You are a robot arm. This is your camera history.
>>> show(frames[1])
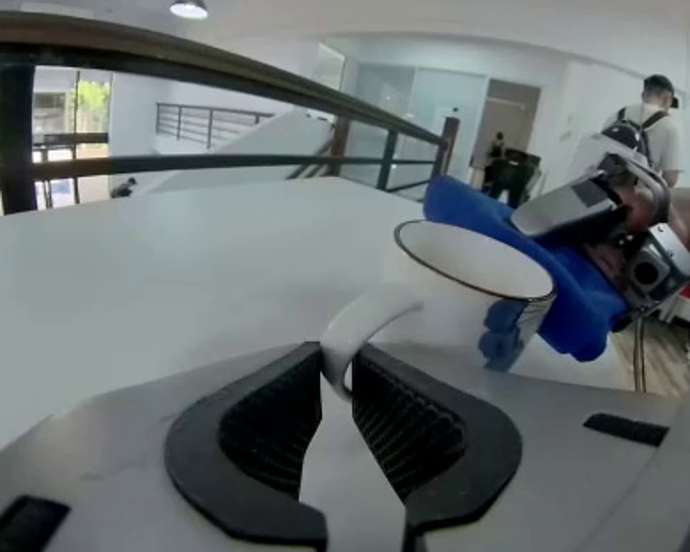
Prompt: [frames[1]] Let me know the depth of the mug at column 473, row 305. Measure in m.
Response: 0.1 m

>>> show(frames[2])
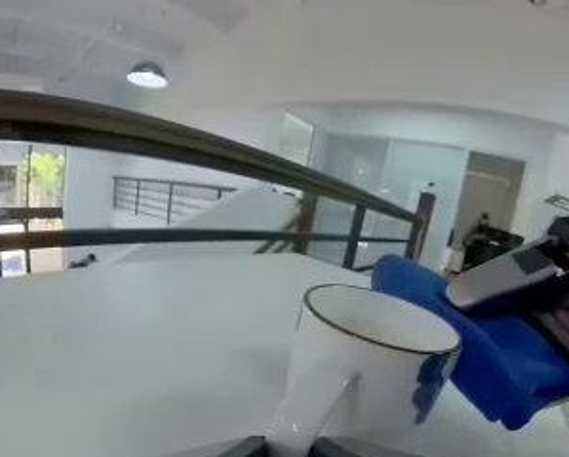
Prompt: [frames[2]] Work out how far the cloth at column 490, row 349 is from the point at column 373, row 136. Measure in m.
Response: 5.7 m

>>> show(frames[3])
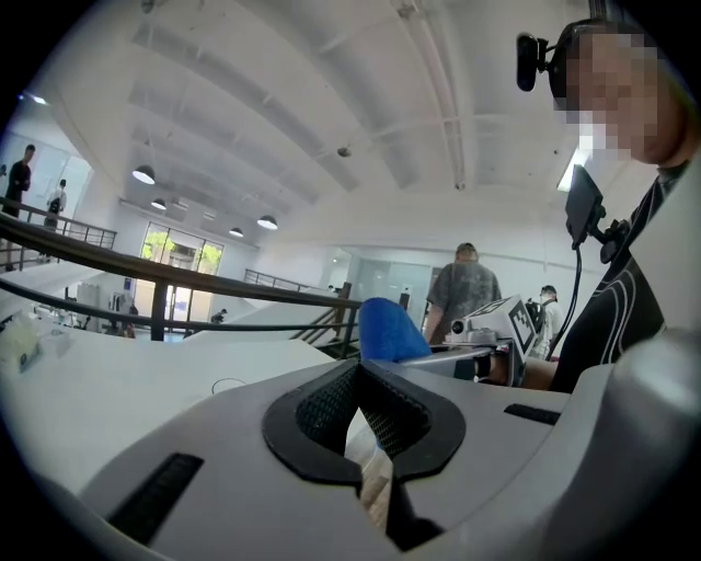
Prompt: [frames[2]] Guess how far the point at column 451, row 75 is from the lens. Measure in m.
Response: 2.9 m

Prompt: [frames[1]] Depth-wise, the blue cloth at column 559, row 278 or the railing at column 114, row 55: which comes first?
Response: The blue cloth

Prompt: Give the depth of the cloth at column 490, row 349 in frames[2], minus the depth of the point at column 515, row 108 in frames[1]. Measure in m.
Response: -3.5 m

